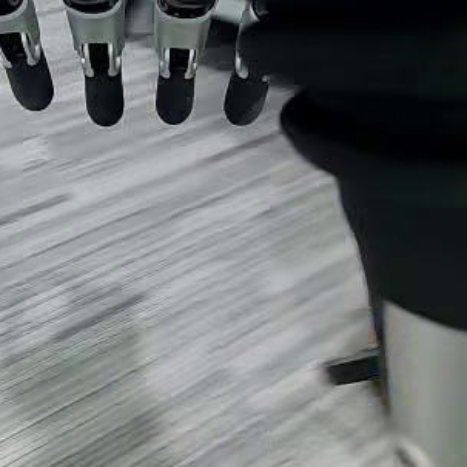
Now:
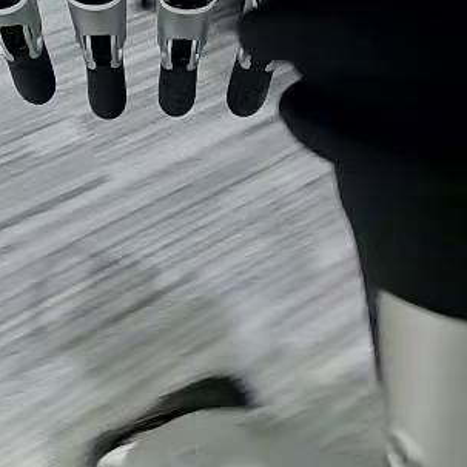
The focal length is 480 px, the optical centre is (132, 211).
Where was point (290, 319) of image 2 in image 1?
[236, 343]
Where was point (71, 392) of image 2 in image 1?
[15, 404]
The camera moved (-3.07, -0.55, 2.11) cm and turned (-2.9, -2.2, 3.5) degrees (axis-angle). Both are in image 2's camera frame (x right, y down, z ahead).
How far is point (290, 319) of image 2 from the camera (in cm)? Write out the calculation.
Match in image 1: (236, 343)
Lens distortion: small
Corrected for the turn = (236, 343) rotated by (2.9, 2.2, -3.5) degrees = (261, 311)
Shift in x = 261 − 290 = -29 px
Pixels from centre = 261 − 132 = 129 px
Depth = (focal length × move right − pixels from centre × move ahead) ÷ shift = (480 × (-3.07) − 129 × 2.11) ÷ (-29) = (-1473.6 − 272.19) ÷ (-29) = -1745.79 ÷ (-29) = 60.2 cm
